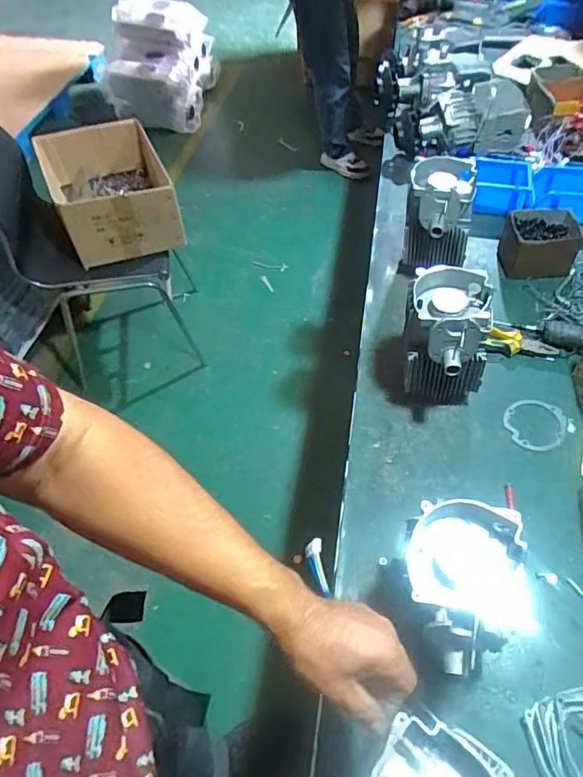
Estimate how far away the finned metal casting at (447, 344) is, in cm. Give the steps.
Endpoints: (453, 265), (438, 405)
Actual size ≈ 22.6 cm
Apparent size = √((453 - 438)² + (405 - 265)²) = 141 px
Focal length ≈ 520 px
Distance = focal length × actual size / apparent size = 520 × 22.6 / 141 = 83.3 cm
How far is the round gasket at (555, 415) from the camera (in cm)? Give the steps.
Endpoints: (502, 425), (567, 425)
Actual size ≈ 10.9 cm
Apparent size = 567 - 502 = 65 px
Distance = focal length × actual size / apparent size = 520 × 10.9 / 65 = 87.2 cm
